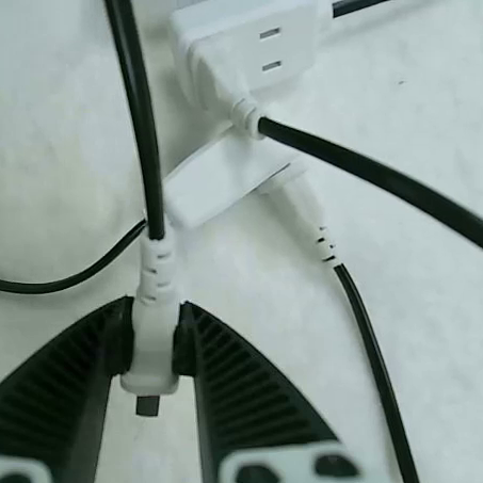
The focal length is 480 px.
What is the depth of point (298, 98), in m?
0.183
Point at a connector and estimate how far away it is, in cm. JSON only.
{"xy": [150, 377], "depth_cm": 13.1}
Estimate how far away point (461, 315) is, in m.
0.163
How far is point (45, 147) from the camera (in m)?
0.193
